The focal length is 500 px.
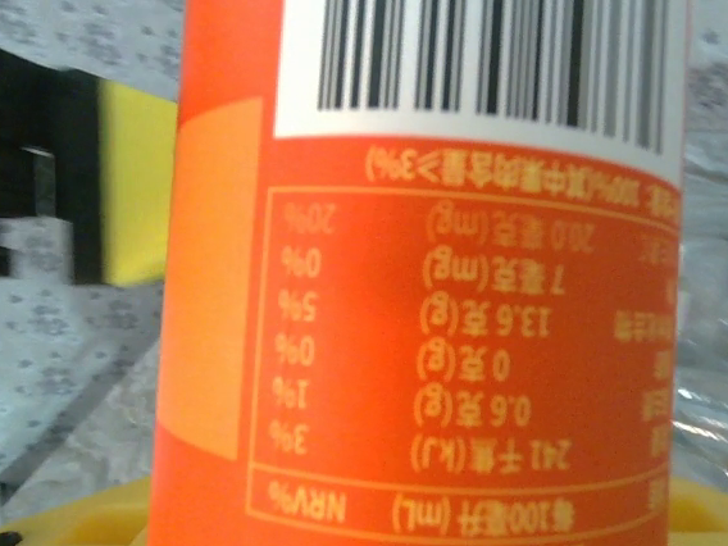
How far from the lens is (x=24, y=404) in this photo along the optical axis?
0.655 meters

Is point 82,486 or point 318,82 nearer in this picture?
point 318,82

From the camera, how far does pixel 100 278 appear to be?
14.5 centimetres

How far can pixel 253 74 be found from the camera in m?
0.046

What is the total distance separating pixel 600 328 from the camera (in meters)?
0.044

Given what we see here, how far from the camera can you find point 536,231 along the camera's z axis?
4.3cm

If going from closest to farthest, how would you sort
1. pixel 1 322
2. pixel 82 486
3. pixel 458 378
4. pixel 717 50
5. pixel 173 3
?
pixel 458 378
pixel 717 50
pixel 82 486
pixel 1 322
pixel 173 3

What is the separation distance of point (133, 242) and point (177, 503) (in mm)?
109

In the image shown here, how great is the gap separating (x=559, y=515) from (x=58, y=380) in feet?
2.530

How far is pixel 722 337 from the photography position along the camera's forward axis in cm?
30.9

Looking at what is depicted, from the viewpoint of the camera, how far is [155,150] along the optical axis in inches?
5.49

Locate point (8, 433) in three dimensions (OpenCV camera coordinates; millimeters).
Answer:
(-458, 208, 651)

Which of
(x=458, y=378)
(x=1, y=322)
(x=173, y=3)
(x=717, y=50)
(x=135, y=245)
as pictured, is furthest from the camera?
(x=173, y=3)

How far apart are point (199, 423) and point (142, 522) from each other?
0.102 ft

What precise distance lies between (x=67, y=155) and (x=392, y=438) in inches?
5.70

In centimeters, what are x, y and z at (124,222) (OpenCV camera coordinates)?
(-6.6, -1.4, 14.1)

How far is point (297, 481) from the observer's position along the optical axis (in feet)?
0.135

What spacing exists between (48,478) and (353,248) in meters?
0.712

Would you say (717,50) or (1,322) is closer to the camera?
(717,50)

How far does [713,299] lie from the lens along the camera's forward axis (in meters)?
0.299

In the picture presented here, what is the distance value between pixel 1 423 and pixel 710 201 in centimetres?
82.5

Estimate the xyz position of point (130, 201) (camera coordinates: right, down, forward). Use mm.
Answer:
(-65, -20, 141)

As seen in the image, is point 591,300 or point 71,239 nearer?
point 591,300
